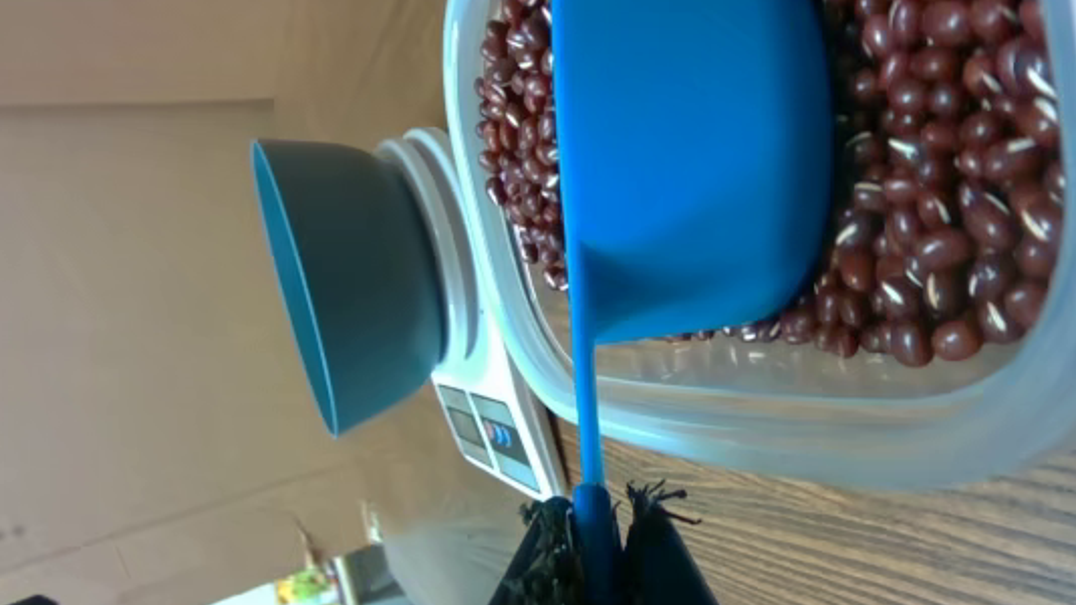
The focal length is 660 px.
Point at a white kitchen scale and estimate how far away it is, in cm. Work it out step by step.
Pixel: (496, 416)
Edges: (396, 139), (524, 492)
Size in the image = √((524 − 396)² + (492 − 139)²) = 375 px
Actual size ≈ 21.2 cm
Distance = focal length × actual size ÷ size in the image = 660 × 21.2 ÷ 375 = 37.3 cm
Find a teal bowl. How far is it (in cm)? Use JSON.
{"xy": [353, 255], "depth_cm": 30.1}
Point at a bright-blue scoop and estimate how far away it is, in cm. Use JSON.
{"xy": [690, 47], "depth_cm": 10.7}
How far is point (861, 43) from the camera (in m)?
0.111
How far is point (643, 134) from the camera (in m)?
0.105
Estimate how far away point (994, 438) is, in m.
0.072
